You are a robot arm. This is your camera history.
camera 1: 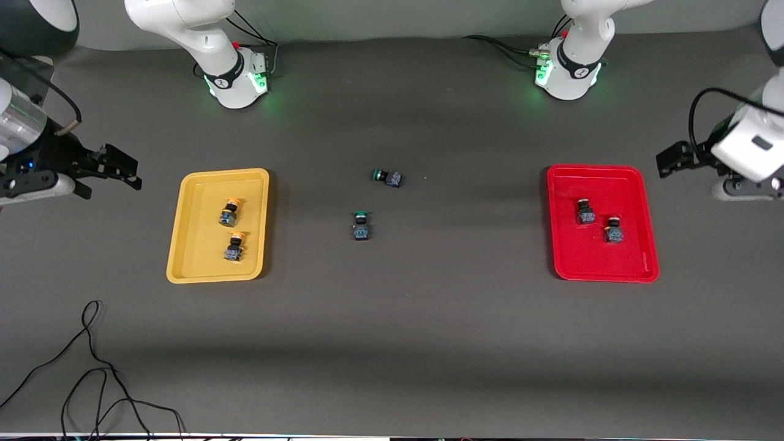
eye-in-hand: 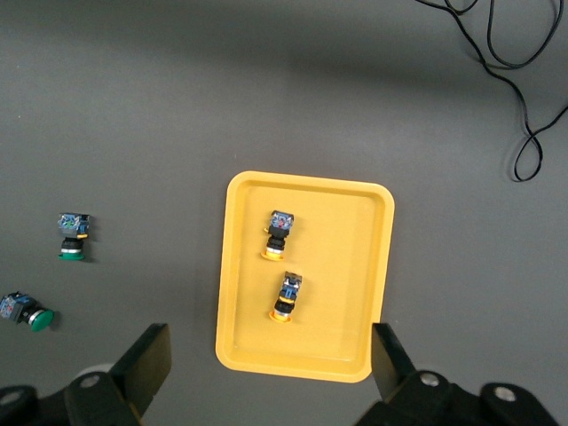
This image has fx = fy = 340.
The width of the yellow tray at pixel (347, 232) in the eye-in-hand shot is 27.0 cm.
